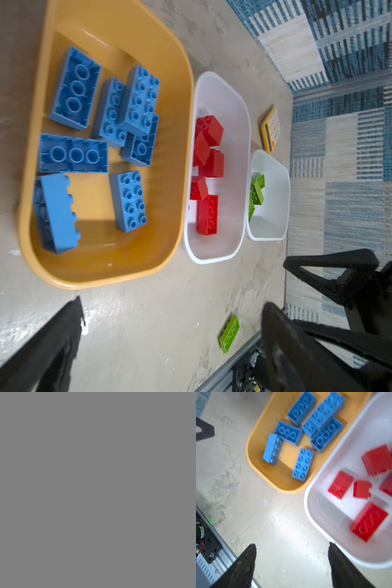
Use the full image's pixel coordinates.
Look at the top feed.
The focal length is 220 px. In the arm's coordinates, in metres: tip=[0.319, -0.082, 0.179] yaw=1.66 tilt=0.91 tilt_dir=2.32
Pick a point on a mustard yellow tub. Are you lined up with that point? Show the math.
Mustard yellow tub: at (109, 276)
Where the gripper would land if lowered straight down: (52, 255)
Gap right in the image: about 0.033 m
Gap up in the image: about -0.016 m
Image right, in the arm's axes = (cos(yaw), sin(yaw)) = (cos(1.66), sin(1.66)) = (-0.089, 0.996)
Image up, in the arm's axes = (-sin(yaw), cos(yaw)) = (-0.996, -0.089)
Move = gap right * image right + gap up * image up = 0.033 * (-0.089, 0.996) + (-0.016) * (-0.996, -0.089) = (0.013, 0.034) m
New position = tip + move = (0.319, -0.082) + (0.013, 0.034) = (0.332, -0.048) m
Length of the move = sqrt(0.013^2 + 0.034^2) = 0.036 m
Lined up (within 0.02 m)? 0.036 >= 0.02, so no
